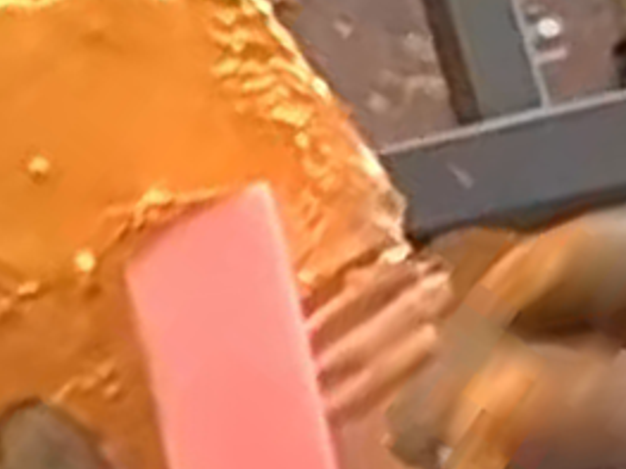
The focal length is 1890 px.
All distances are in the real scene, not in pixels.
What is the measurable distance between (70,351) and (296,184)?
6.0cm

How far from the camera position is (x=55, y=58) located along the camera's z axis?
16.03 inches

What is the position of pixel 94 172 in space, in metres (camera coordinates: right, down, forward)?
(-0.047, -0.013, 0.407)

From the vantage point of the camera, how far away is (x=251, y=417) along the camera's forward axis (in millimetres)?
374

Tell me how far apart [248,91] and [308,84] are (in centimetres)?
1.3

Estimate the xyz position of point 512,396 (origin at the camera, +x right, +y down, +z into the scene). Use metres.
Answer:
(0.034, 0.028, 0.339)

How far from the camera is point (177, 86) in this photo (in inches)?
16.10

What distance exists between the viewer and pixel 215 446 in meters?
0.372

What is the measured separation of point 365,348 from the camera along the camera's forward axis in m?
0.407

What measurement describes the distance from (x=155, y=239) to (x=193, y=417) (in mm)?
36

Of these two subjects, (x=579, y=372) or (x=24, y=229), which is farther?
(x=24, y=229)

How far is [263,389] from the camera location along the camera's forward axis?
1.227 feet

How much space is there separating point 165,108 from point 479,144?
220 mm

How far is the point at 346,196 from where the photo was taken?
0.409 metres

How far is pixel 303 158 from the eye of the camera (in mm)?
410

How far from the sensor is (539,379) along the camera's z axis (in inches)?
13.30

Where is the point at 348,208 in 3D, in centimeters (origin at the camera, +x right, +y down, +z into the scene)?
(0.7, -0.6, 40.9)

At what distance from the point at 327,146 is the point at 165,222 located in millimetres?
53

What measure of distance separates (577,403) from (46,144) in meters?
0.134
